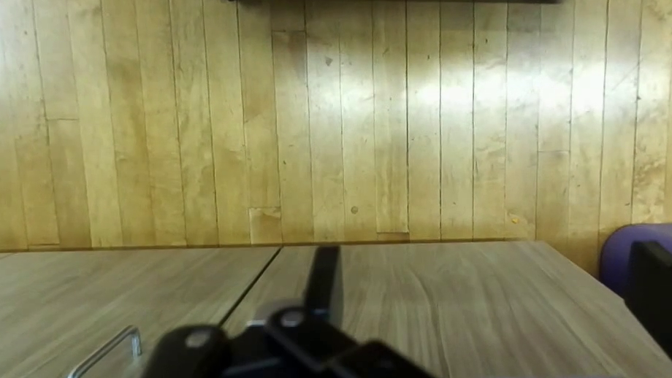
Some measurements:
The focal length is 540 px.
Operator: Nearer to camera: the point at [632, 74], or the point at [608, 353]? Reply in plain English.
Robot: Should be the point at [608, 353].
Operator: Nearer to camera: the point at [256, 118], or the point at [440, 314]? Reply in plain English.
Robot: Should be the point at [440, 314].
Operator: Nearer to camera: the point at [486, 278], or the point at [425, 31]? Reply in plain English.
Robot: Should be the point at [486, 278].
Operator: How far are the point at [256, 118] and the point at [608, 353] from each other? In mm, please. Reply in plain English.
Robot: Close to 684 millimetres.
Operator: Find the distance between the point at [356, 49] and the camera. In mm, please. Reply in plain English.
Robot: It's about 931 millimetres away.
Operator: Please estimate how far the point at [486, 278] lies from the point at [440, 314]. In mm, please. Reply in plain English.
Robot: Approximately 152 millimetres.
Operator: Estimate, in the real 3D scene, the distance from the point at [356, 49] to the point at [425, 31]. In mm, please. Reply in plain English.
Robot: About 124 millimetres apart.
